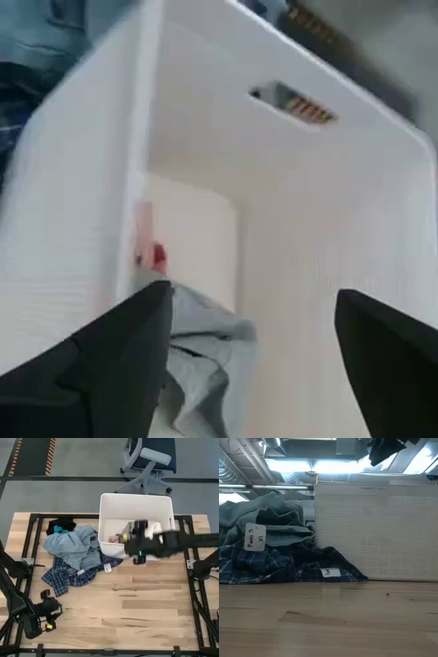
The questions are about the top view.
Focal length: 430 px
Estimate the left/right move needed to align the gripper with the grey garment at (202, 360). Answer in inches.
Left by 0.7 inches
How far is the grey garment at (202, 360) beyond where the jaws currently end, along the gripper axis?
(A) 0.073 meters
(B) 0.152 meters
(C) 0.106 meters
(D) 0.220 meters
(D) 0.220 meters
